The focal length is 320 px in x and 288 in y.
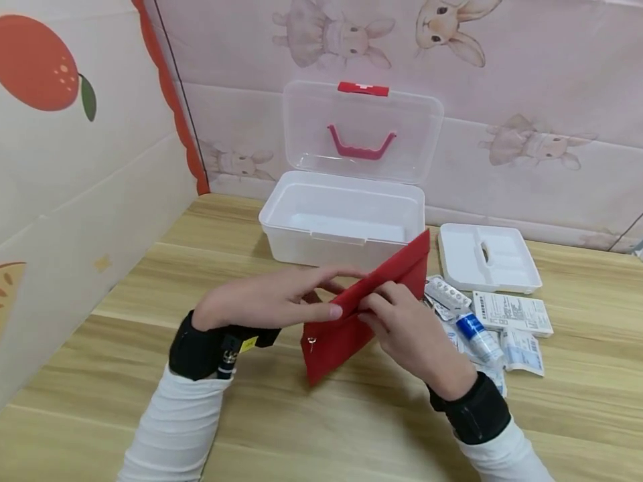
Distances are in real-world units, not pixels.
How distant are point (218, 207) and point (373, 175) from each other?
351 mm

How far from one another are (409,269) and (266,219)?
0.266m

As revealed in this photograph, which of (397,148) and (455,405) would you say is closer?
(455,405)

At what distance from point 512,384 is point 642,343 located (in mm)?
249

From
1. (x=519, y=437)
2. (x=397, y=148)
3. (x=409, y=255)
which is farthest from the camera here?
(x=397, y=148)

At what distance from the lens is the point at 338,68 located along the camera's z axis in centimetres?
54.5

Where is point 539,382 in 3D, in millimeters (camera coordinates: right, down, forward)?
(322, 232, 436)

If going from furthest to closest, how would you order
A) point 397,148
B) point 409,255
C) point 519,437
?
point 397,148
point 409,255
point 519,437

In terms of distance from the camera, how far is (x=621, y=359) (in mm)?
446

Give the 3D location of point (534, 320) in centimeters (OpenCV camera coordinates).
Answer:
(34.9, 14.5, 48.5)

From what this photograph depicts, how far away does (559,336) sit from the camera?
47.9 centimetres

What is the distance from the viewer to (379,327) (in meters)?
0.361

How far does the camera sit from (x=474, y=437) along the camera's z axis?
0.969 feet

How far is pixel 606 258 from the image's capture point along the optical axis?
606 mm

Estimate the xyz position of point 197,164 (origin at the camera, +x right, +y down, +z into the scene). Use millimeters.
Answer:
(-259, -180, 726)

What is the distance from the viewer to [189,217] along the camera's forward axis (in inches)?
27.93

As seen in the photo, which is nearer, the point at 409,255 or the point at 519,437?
the point at 519,437

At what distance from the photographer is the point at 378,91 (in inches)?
20.01

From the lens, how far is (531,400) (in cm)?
41.7

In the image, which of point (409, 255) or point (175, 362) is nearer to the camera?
point (175, 362)

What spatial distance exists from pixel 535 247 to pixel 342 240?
0.441 m

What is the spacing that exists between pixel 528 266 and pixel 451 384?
0.377 meters

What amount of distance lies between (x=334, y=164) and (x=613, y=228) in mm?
599
